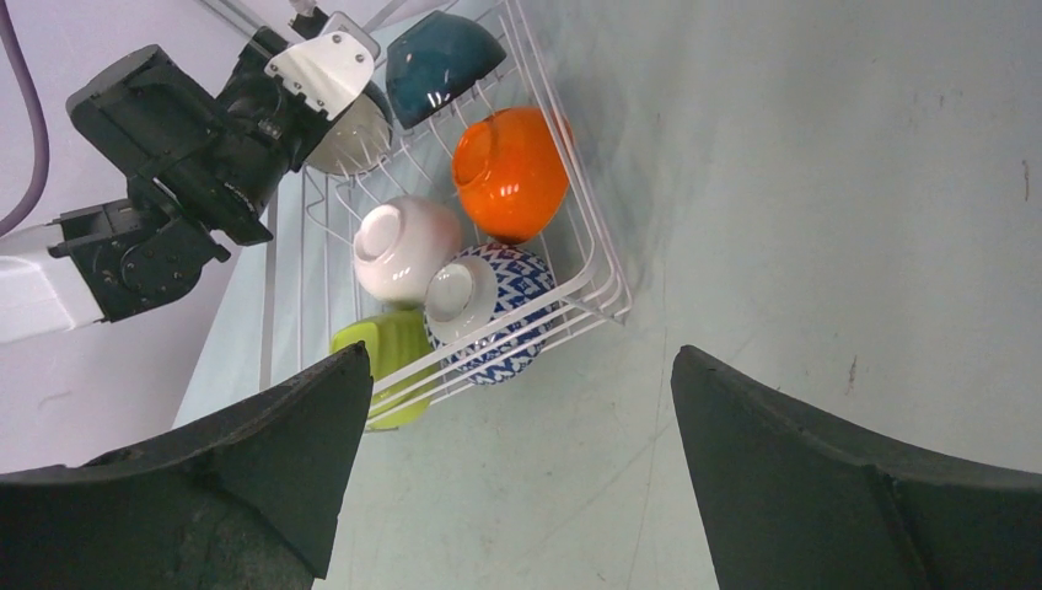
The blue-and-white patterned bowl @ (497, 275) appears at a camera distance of 38.8cm.
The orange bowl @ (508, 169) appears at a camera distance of 39.5cm.
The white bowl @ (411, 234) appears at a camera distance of 45.3cm.
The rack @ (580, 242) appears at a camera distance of 44.0cm.
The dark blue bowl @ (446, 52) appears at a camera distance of 45.8cm.
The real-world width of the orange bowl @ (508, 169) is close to 8.3cm.
